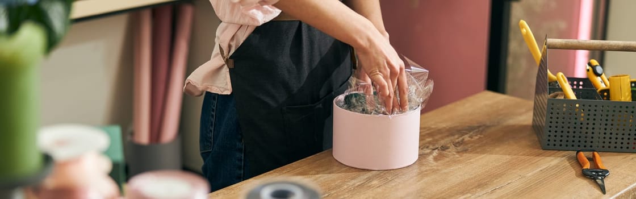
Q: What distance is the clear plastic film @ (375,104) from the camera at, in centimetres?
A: Approximately 225.6 centimetres.
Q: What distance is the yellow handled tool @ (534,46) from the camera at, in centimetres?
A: Approximately 253.9 centimetres.
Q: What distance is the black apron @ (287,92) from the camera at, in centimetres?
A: Approximately 241.8 centimetres.
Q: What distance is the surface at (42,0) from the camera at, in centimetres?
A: Approximately 142.9 centimetres.
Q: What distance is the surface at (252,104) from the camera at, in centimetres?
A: Approximately 239.8 centimetres.
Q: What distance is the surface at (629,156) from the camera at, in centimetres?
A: Approximately 235.5 centimetres.
